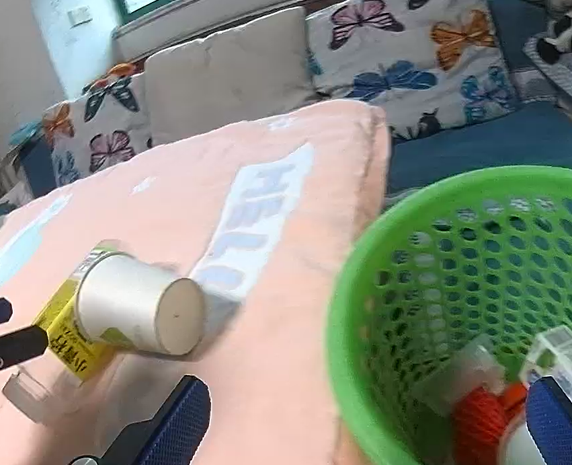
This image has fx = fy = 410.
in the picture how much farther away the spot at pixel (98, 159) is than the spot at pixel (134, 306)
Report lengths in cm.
The spot at pixel (98, 159) is 111.8 cm farther back.
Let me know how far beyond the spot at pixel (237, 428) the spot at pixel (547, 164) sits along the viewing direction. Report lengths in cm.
Roughly 59.8 cm farther from the camera.
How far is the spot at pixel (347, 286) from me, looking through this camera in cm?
Depth: 25.2 cm.
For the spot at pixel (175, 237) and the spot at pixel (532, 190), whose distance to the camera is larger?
I'd go with the spot at pixel (175, 237).
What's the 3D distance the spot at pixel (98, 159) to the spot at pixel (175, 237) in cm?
Roughly 114.5 cm.
